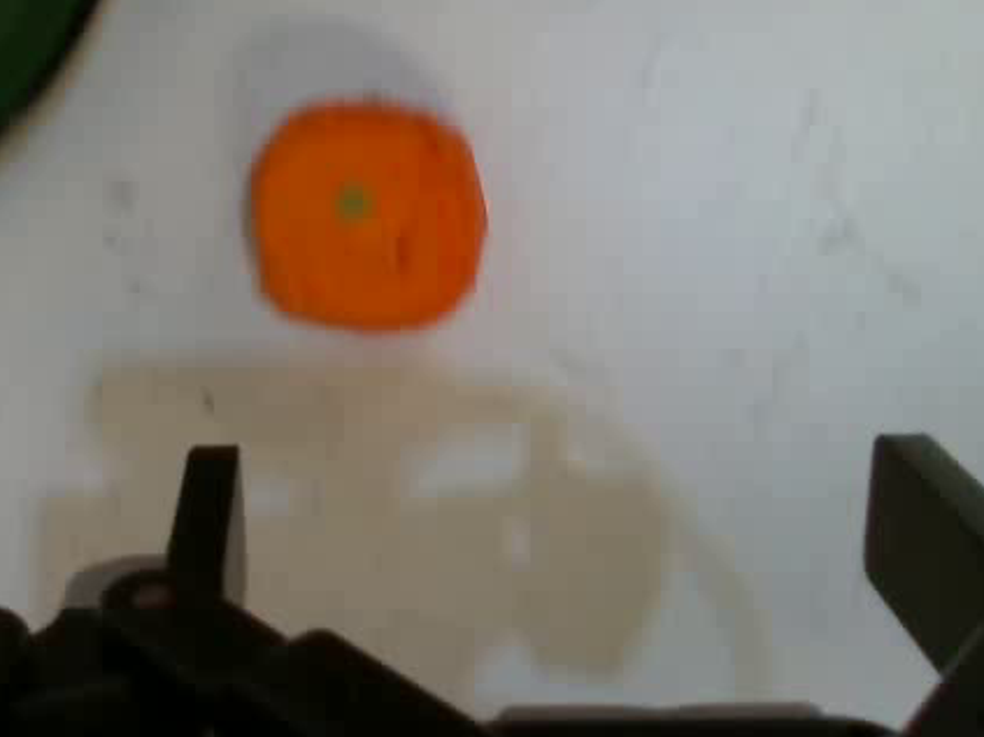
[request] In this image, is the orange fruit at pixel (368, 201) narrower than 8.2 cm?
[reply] Yes
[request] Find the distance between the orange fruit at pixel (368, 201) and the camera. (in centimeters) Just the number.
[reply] 34.4
